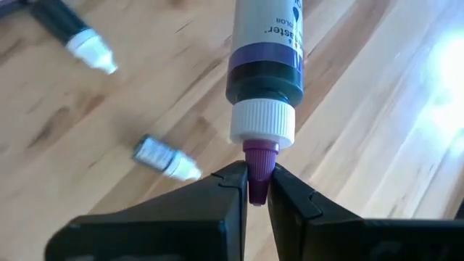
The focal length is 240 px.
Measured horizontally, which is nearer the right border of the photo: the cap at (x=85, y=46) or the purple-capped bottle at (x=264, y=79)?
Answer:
the purple-capped bottle
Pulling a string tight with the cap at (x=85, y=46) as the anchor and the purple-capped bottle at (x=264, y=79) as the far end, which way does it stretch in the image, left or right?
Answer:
right
